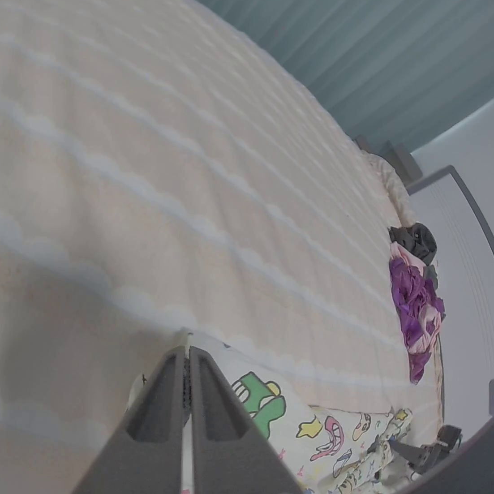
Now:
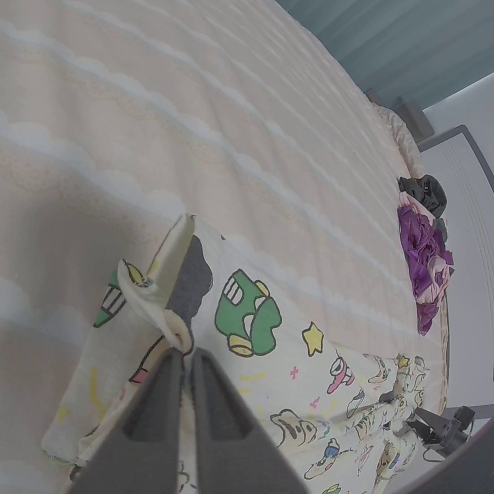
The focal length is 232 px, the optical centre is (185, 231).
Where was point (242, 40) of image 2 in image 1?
[244, 112]
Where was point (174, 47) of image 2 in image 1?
[182, 132]
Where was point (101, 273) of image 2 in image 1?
[119, 389]
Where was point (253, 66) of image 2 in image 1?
[254, 143]
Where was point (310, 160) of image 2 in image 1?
[306, 238]
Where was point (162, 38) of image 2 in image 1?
[170, 123]
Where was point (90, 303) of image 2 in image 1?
[113, 416]
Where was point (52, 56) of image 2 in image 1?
[63, 152]
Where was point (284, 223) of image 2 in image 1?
[282, 313]
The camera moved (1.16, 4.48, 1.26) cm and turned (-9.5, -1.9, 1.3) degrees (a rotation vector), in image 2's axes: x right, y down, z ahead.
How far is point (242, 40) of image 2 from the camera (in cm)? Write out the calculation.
Match in image 1: (244, 112)
Lens distortion: too large to triangulate
Depth by eye ≈ 27.9 cm
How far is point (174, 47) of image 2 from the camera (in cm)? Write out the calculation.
Match in image 1: (182, 132)
Lens distortion: too large to triangulate
Depth by eye ≈ 18.8 cm
